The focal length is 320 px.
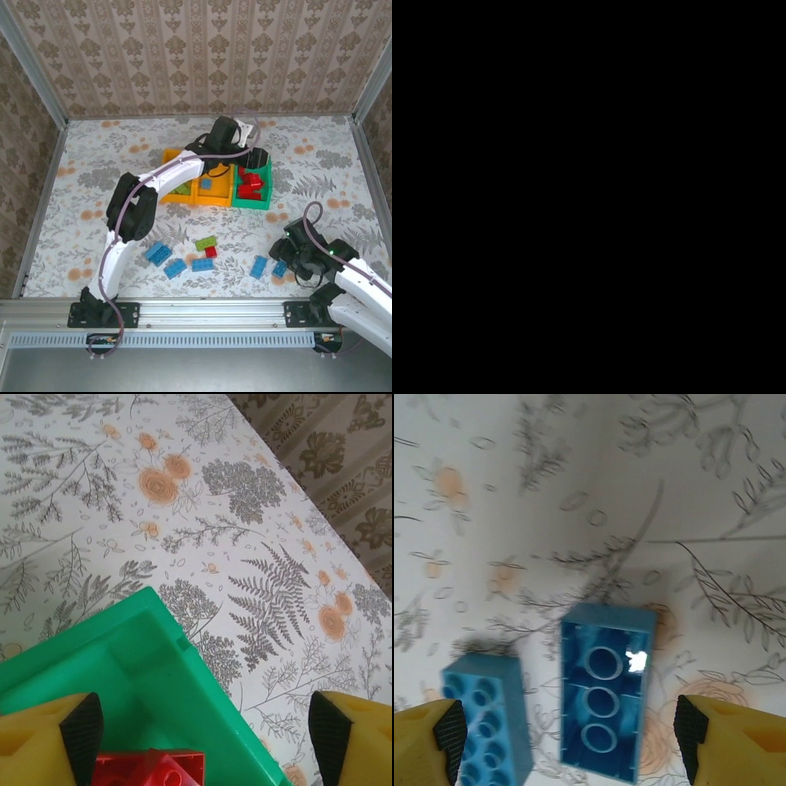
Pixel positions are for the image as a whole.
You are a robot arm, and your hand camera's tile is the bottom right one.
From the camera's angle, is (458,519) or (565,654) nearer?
(565,654)

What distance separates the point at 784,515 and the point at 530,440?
92 millimetres

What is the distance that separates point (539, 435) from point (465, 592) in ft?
0.251

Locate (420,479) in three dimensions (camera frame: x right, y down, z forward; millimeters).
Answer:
(-76, -50, 138)

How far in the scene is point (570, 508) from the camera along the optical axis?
0.123 m

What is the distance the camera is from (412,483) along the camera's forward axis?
0.139 metres

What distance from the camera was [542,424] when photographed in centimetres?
11.7

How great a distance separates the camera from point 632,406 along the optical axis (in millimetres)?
108

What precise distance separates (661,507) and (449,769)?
10.3 cm

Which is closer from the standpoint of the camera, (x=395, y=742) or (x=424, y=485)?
(x=395, y=742)

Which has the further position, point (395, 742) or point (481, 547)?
point (481, 547)

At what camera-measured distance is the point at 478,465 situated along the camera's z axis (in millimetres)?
128

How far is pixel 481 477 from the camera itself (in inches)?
5.09

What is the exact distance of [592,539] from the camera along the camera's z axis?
0.405ft

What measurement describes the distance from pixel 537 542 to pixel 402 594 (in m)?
0.083

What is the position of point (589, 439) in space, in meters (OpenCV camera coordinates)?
(0.000, -0.054, 0.114)

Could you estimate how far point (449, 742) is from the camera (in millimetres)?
79

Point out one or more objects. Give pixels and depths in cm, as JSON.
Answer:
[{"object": "counter", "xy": [547, 492], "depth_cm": 12.4}]
